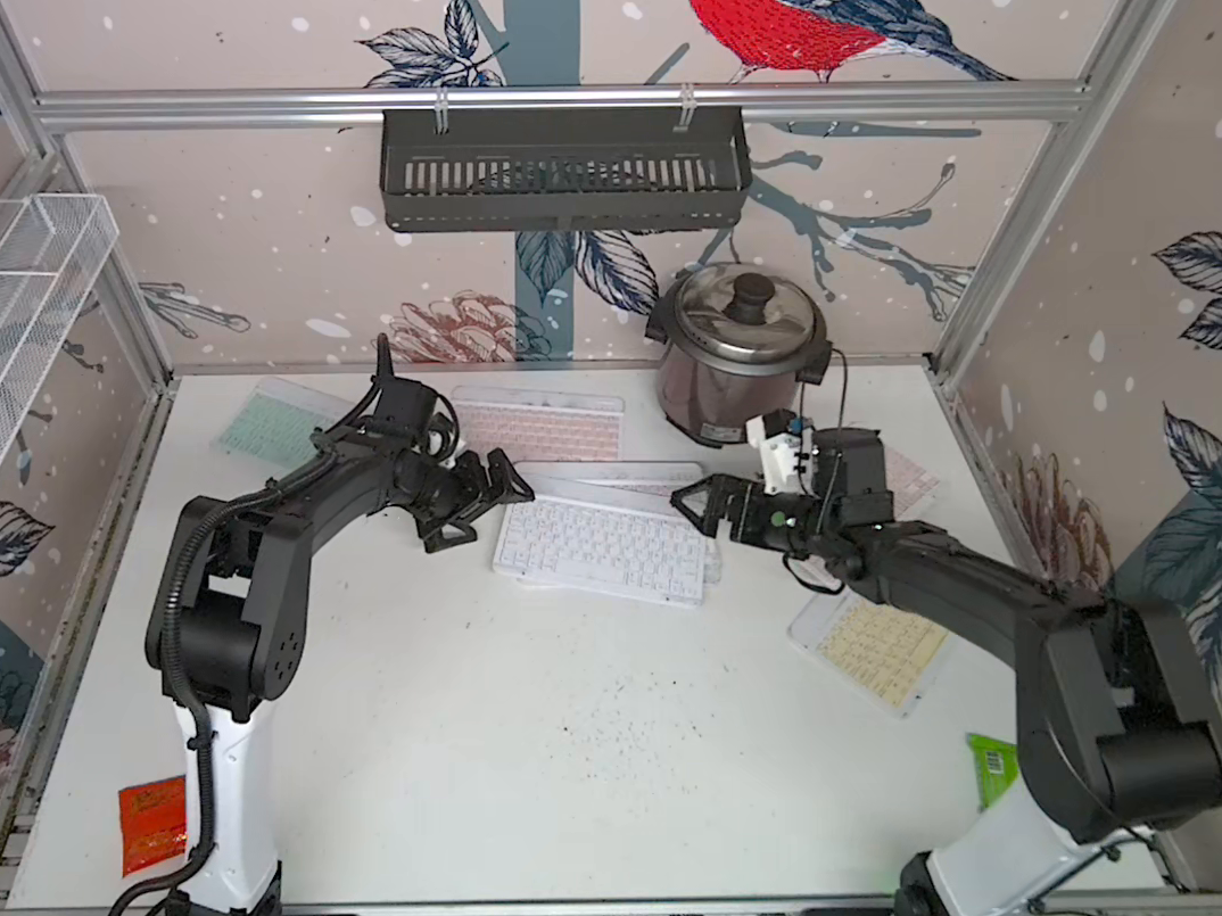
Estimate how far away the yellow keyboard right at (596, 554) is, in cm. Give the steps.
Endpoints: (494, 549), (699, 560)
Actual span ≈ 24.9 cm
Apparent span = √((699 − 494)² + (560 − 549)²) = 205 px
Focal length ≈ 830 px
Depth = focal length × actual span ÷ apparent span = 830 × 24.9 ÷ 205 = 100.8 cm
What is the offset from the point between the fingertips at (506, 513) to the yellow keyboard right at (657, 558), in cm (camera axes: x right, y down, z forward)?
18.2, 5.5, 1.0
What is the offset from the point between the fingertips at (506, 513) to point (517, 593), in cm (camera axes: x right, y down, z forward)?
1.2, 9.8, 1.2
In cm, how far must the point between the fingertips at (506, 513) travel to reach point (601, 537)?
12.0
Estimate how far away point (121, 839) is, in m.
0.826
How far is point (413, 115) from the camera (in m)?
0.925
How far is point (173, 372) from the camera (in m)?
1.269
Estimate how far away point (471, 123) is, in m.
0.941
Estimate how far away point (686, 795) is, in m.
0.844
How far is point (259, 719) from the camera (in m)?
0.578
